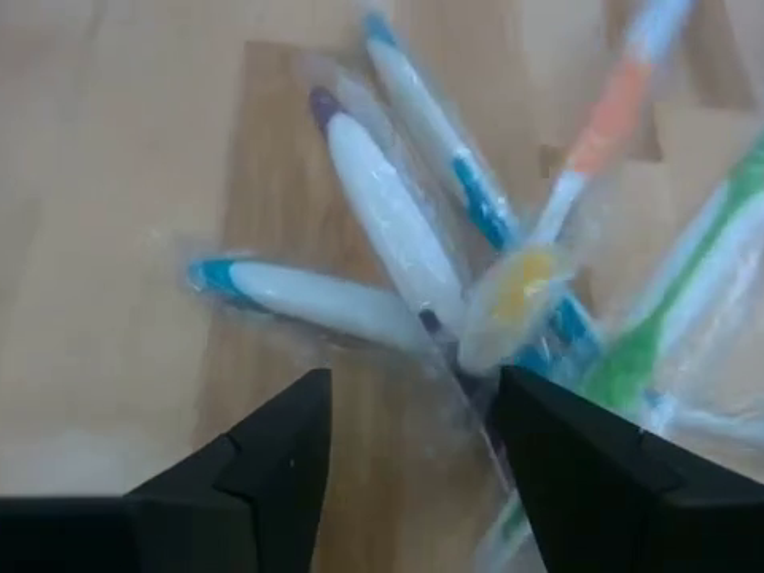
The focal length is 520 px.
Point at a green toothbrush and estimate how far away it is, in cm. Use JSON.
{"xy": [634, 360], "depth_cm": 11.1}
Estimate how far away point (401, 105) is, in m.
0.145
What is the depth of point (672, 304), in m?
0.125
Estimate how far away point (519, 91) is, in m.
0.164
